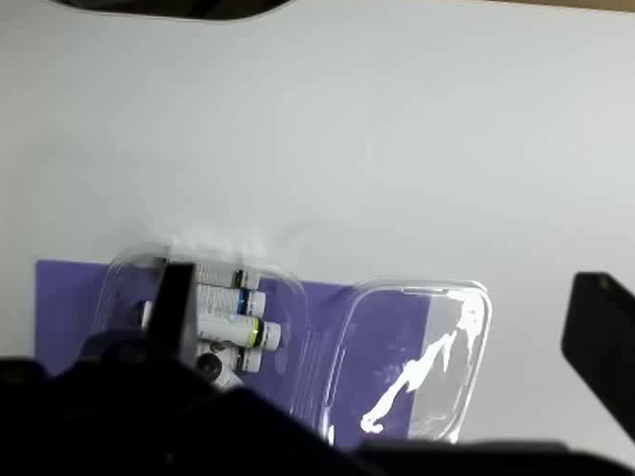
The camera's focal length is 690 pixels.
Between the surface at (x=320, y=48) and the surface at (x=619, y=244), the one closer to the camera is the surface at (x=320, y=48).
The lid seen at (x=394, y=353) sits 61cm from the camera.
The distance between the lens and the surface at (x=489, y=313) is 61cm.
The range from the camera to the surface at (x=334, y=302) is 59cm.
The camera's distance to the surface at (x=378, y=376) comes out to 61cm.
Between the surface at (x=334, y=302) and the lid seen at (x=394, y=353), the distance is 7cm.
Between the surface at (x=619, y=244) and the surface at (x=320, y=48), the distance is 30cm.
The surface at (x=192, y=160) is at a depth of 54cm.
